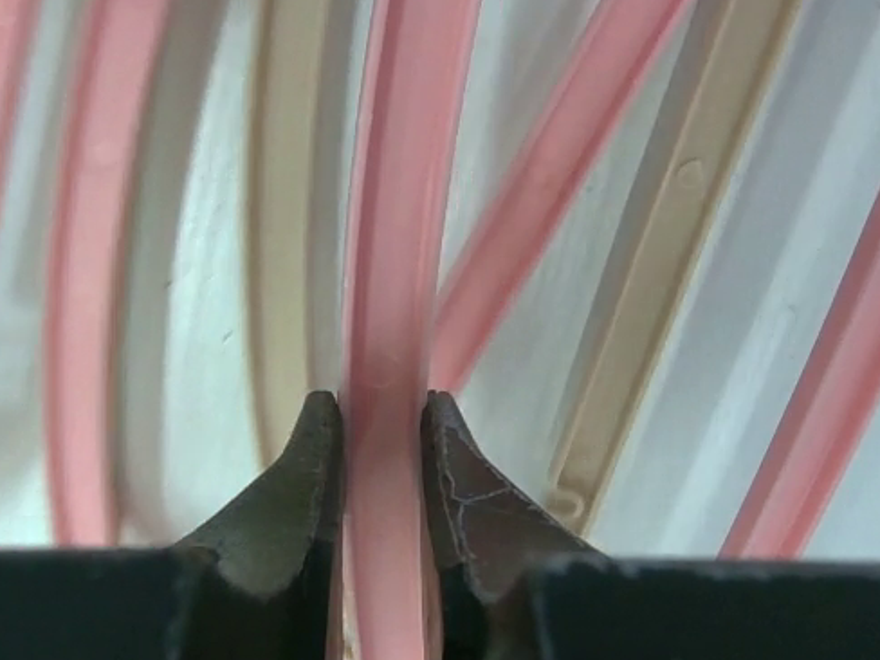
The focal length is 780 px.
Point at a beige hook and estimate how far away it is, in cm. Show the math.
Pixel: (273, 202)
Edges: (250, 169), (315, 174)
Size in the image = √((315 - 250)² + (174 - 169)²) = 65 px
Actual size ≈ 1.6 cm
Depth = focal length × actual size / size in the image = 780 × 1.6 / 65 = 19.2 cm
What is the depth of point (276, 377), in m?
0.20
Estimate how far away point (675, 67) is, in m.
0.18
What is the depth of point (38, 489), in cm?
22.0
